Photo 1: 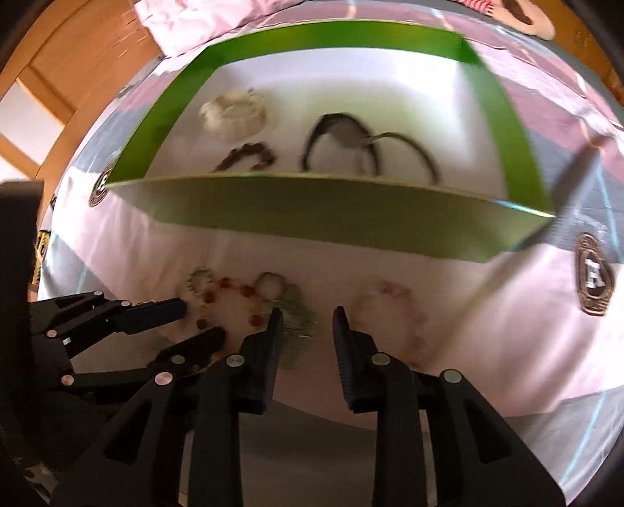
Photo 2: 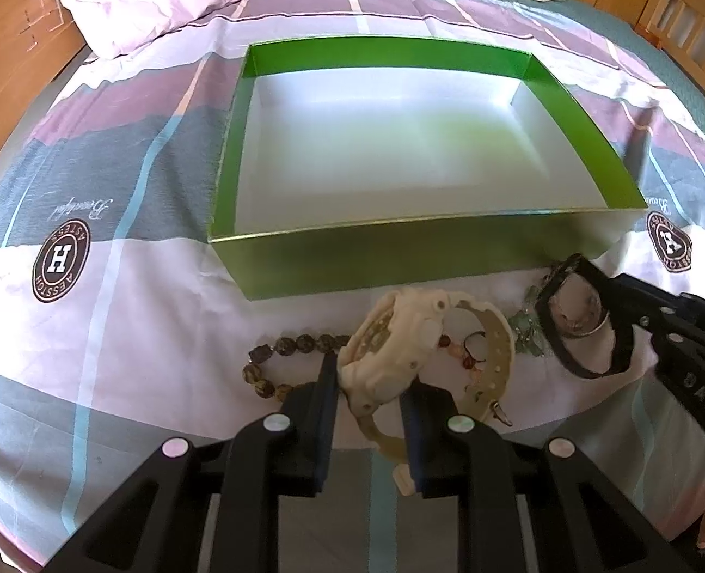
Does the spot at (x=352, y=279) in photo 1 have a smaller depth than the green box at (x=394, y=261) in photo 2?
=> yes
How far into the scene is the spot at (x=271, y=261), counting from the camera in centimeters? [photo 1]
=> 16.0 cm
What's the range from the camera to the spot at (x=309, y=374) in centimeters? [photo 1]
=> 13.2 cm
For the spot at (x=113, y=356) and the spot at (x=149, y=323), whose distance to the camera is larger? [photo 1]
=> the spot at (x=113, y=356)
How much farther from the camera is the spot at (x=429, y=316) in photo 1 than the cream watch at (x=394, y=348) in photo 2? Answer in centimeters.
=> 3.2 cm
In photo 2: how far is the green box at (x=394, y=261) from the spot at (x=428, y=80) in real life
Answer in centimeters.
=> 21.4 cm
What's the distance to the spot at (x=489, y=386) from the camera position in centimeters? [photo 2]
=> 12.1 cm
